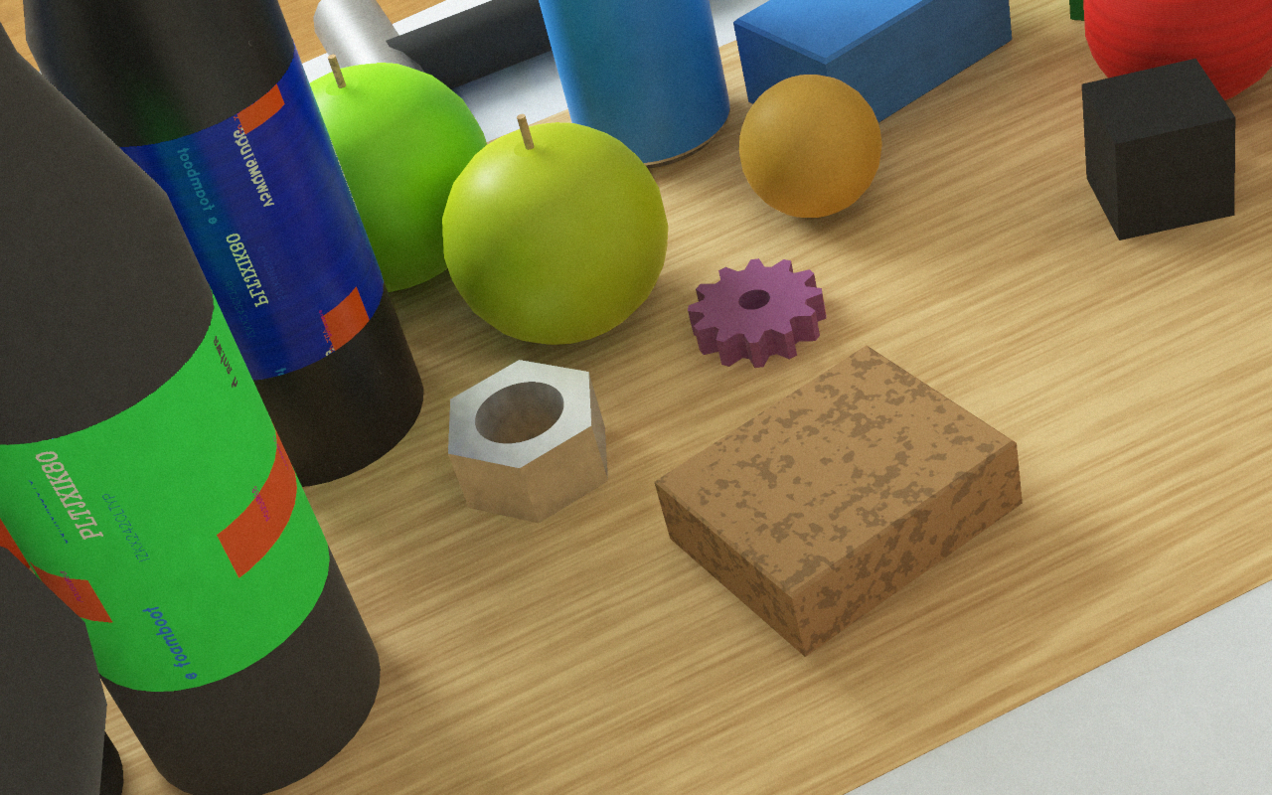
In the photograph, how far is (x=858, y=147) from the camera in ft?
1.690

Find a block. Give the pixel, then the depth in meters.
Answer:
(870,44), 0.553 meters

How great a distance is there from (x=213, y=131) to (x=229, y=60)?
0.018 m

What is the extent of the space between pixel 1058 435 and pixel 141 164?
0.237m

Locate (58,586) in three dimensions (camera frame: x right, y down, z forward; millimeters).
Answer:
(-122, 40, 374)

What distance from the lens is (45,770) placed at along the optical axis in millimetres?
227

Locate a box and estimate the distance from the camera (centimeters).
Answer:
(840, 496), 41.7 centimeters

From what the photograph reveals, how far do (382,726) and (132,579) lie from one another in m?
0.082

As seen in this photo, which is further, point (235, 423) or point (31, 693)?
point (235, 423)

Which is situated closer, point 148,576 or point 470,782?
point 148,576

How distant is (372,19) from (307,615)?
31.4 centimetres

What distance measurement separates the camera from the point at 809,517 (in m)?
0.414

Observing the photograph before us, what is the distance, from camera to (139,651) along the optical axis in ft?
1.250

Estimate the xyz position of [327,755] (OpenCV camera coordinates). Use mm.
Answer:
(-73, 85, 417)

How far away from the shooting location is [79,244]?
0.327m

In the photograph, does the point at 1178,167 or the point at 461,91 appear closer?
the point at 1178,167

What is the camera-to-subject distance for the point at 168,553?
365 mm

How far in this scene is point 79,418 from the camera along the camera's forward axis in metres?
0.340

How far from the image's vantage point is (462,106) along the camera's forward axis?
0.538 metres
